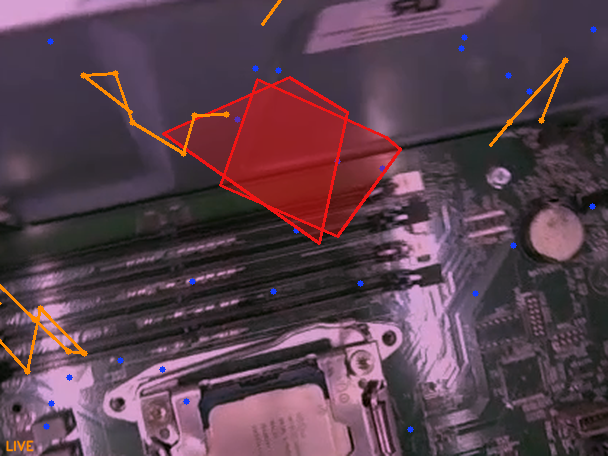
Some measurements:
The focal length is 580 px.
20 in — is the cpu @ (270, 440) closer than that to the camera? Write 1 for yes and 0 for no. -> 1
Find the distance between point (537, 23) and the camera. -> 4.5 in.
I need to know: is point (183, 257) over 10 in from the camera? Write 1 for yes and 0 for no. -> 0
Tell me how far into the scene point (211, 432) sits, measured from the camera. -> 7.1 in.
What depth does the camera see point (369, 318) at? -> 7.9 in.
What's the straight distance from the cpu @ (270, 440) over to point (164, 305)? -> 2.2 in.
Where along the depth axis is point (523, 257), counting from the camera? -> 8.4 in.
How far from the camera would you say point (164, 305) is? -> 7.4 in.
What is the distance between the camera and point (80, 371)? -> 7.2 in.
